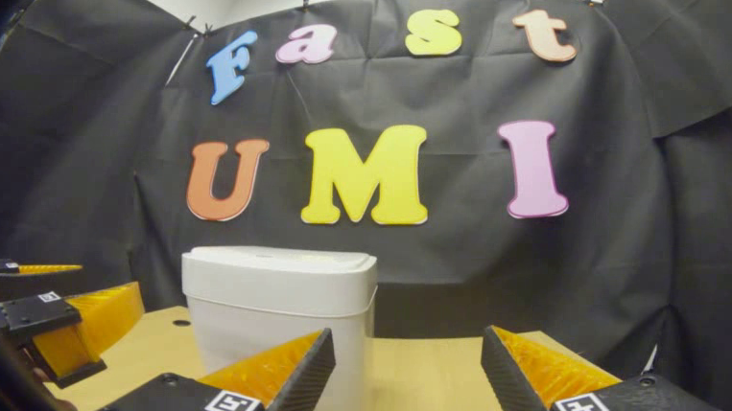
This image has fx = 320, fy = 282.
From this vantage point, how far off is point (550, 299) (mm)? 654 mm
Compare the depth of point (305, 244) and the bin at (280, 324); which is closer to the camera? the bin at (280, 324)
what's the real distance point (305, 244) to the bin at (280, 324)
Report lengths in mm. 587 mm
how far away is point (169, 179) from the camera in this shot
Report lengths in mm. 952 mm
distance camera point (368, 233)
Report lengths in mm. 785 mm
From the camera's point of view, which is nearer: point (637, 106) or point (250, 304)? point (250, 304)
In this picture, how far from the camera is point (162, 232) (mm)? 920 mm
